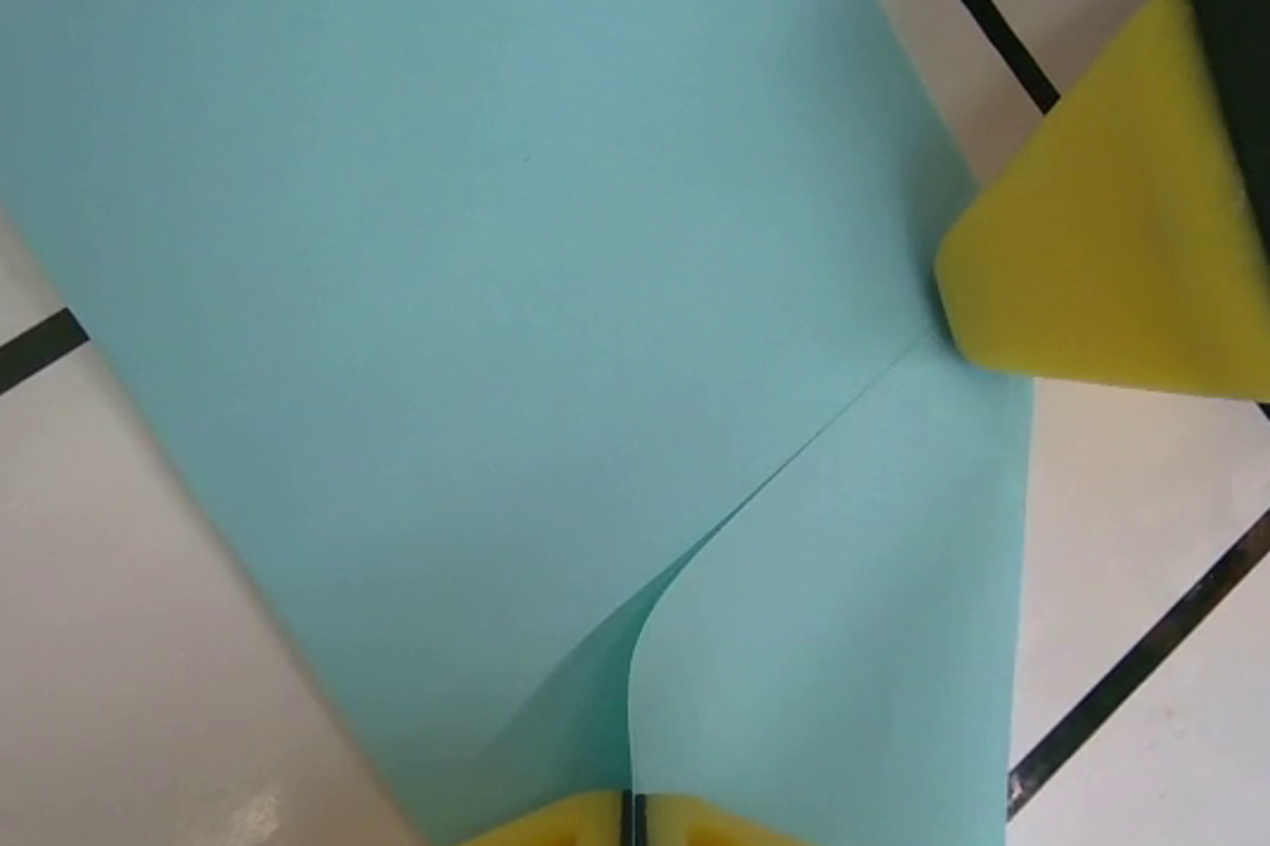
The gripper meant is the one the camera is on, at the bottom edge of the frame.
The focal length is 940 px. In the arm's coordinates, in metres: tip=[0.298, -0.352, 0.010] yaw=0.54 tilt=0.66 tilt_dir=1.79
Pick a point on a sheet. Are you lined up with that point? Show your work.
Sheet: at (486, 328)
Going straight down, the gripper lands at: (628, 834)
Error right in the picture: about -0.015 m
Error up in the picture: about 0.052 m
Picture right, in the arm's axes = (cos(yaw), sin(yaw)) = (cos(0.54), sin(0.54)) = (0.858, 0.514)
Picture up, in the arm's axes = (-sin(yaw), cos(yaw)) = (-0.514, 0.858)
Move = error right * picture right + error up * picture up = -0.015 * (0.858, 0.514) + 0.052 * (-0.514, 0.858) = (-0.040, 0.037) m
New position = tip + move = (0.298, -0.352) + (-0.040, 0.037) = (0.258, -0.315) m
Length of the move = sqrt((-0.040)^2 + 0.037^2) = 0.054 m
Lined up (within 0.02 m)? 0.054 >= 0.02, so no
